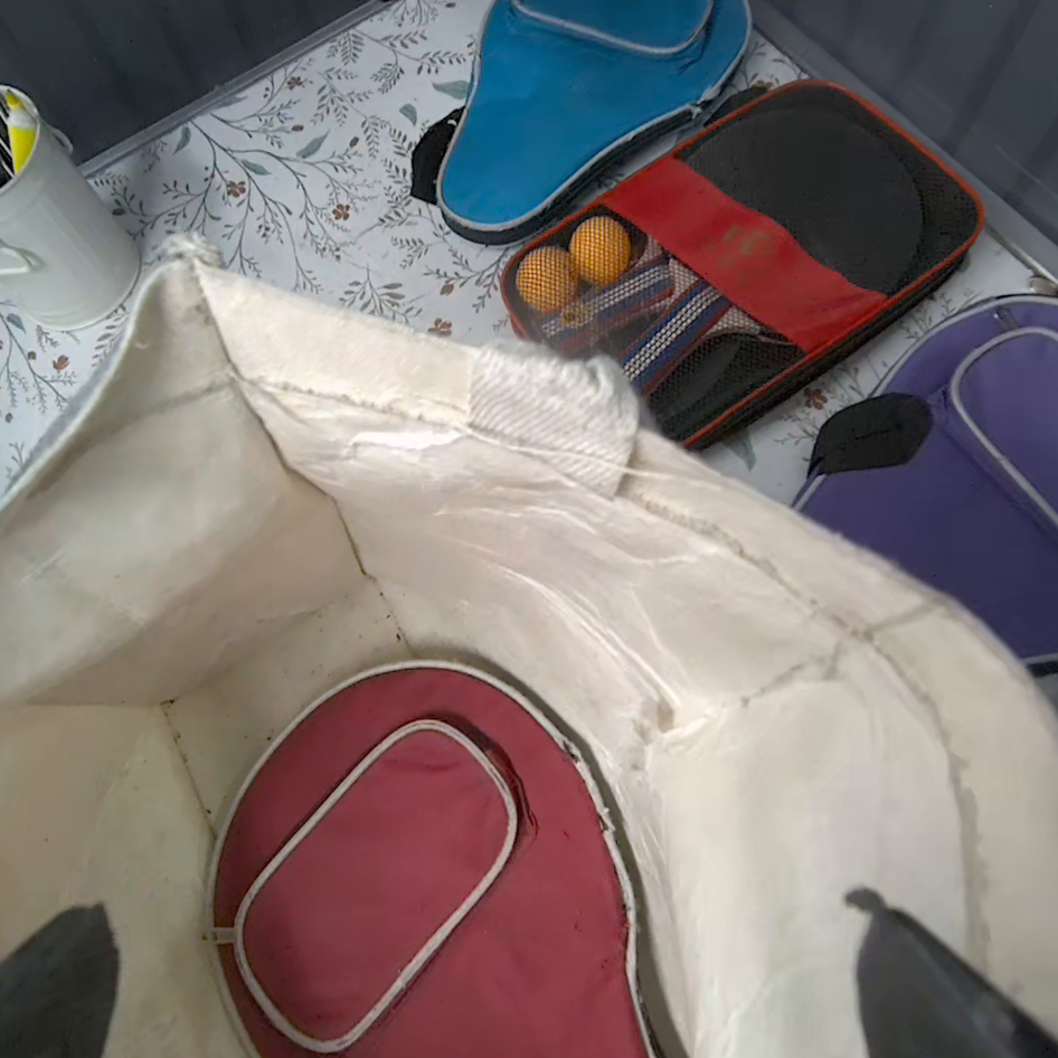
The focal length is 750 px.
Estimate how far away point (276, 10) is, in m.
0.647
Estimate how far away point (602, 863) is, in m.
0.335
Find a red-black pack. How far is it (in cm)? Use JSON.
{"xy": [736, 270], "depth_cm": 46.1}
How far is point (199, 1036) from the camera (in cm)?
34.3
